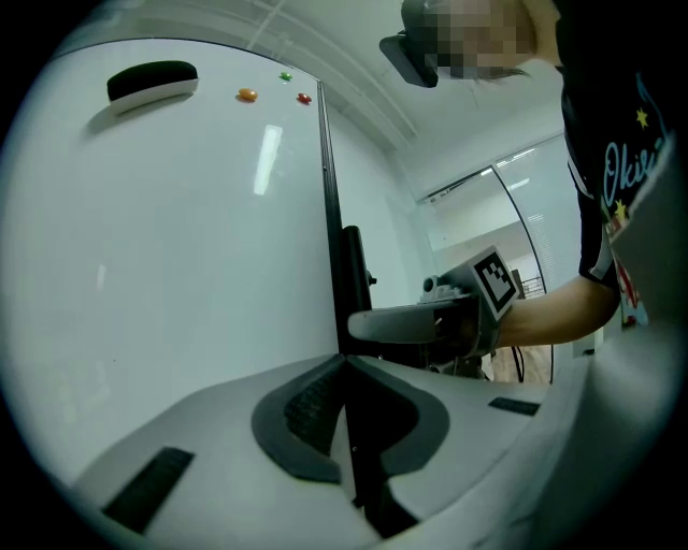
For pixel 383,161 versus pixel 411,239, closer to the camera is pixel 411,239.
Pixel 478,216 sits 5 feet from the camera.
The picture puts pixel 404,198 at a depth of 6 feet.
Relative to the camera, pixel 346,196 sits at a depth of 3 feet.
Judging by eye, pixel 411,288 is 4 feet from the camera.
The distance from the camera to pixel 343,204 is 3 feet.
